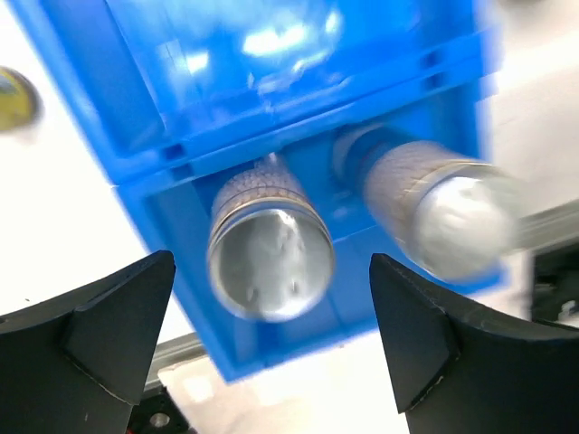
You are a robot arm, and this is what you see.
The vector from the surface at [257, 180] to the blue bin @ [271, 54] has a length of 13 cm.
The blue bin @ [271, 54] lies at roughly 26 cm from the camera.
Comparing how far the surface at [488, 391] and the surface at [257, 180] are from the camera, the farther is the surface at [257, 180].
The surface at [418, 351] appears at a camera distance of 10 cm.
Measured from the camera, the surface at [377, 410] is 45 cm away.
